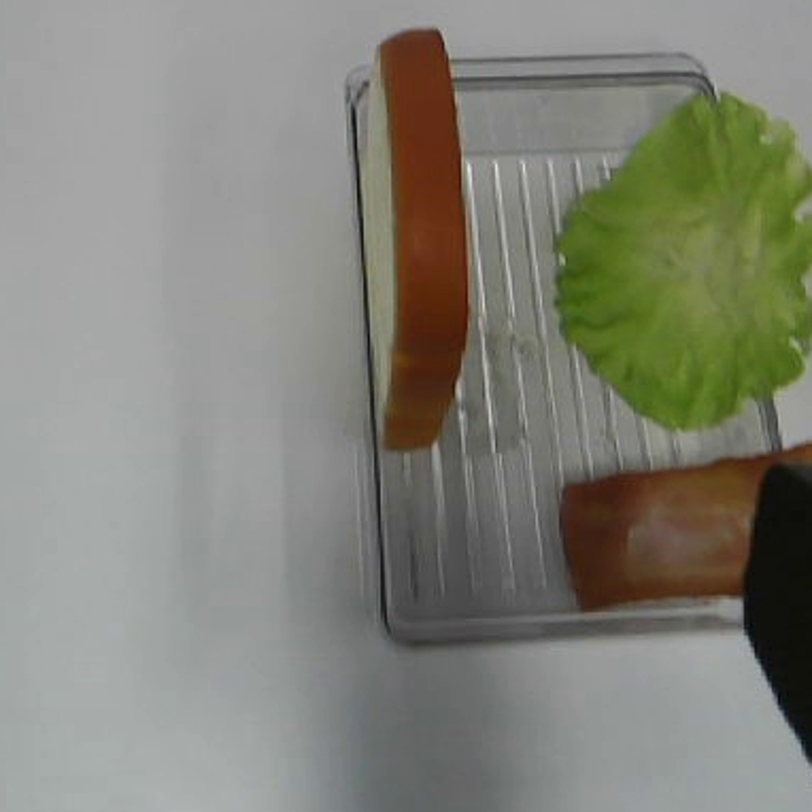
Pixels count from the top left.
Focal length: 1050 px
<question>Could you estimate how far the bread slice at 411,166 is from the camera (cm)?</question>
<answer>27.5 centimeters.</answer>
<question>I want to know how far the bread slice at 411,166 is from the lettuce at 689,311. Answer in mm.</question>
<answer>152 millimeters.</answer>
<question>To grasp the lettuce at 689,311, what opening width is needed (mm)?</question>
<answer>106 millimeters.</answer>
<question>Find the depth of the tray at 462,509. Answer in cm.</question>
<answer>37.4 centimeters.</answer>
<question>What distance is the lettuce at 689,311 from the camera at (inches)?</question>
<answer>14.8 inches.</answer>
